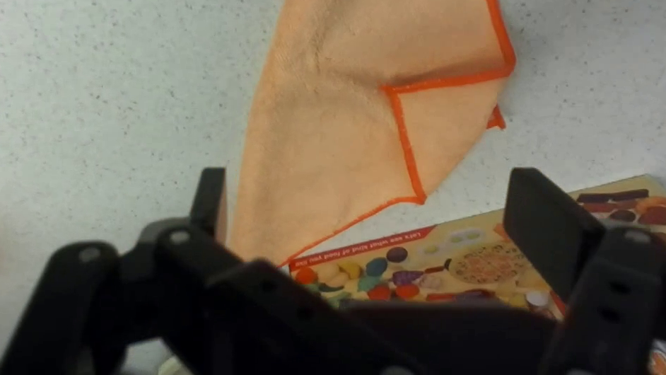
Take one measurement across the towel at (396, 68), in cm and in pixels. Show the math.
True size: about 15.8 cm
Opposite edges: (271, 46), (502, 87)
Apparent size = sqrt((502 - 271)^2 + (87 - 46)^2) = 235 px
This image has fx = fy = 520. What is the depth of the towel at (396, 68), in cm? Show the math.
Distance = focal length * true size / apparent size = 520 * 15.8 / 235 = 35.0 cm
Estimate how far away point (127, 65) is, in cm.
33.7
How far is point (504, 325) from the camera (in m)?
0.091
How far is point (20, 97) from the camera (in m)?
0.349
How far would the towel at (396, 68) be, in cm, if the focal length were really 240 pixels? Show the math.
Distance = focal length * true size / apparent size = 240 * 15.8 / 235 = 16.1 cm
